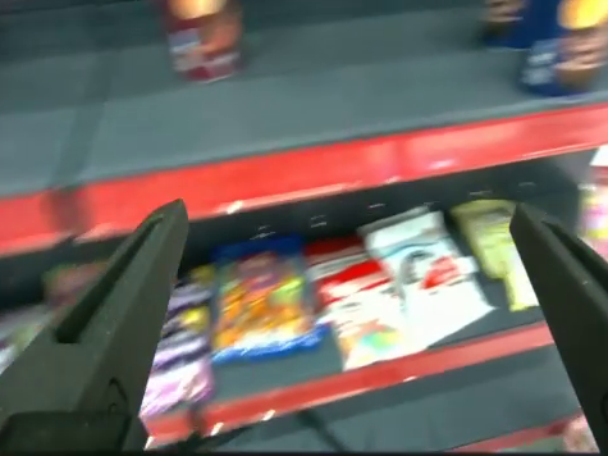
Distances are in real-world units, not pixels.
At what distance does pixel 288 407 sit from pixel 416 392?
45.9 centimetres

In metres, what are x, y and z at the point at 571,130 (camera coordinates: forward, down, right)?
(0.381, -0.091, 0.250)

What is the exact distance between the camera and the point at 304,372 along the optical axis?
2.090ft

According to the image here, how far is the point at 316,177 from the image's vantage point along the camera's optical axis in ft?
1.187

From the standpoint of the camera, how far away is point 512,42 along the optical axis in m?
0.467

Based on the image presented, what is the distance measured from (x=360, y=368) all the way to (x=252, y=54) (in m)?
0.467

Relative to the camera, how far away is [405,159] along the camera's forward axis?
0.368 m

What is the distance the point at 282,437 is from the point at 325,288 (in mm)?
432

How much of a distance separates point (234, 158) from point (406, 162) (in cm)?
14.8

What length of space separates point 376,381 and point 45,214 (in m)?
0.507

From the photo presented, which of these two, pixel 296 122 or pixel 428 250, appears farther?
pixel 428 250

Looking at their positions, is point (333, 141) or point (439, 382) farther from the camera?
point (439, 382)

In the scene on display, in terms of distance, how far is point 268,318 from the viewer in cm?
67.4

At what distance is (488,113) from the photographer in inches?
14.72

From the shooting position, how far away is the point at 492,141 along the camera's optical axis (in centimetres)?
37.5

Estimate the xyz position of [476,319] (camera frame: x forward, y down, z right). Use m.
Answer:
(0.686, 0.153, 0.291)

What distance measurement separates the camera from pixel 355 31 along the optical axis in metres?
0.555

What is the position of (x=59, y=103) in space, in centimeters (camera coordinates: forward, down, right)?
(46.0, -13.2, -25.7)

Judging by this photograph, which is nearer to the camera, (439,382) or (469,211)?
(469,211)

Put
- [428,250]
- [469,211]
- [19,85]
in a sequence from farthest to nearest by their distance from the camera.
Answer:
[469,211]
[428,250]
[19,85]

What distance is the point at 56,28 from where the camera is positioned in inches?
20.66

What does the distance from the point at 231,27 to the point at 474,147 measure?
0.276 metres

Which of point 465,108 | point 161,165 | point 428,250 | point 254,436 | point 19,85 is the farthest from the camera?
point 254,436
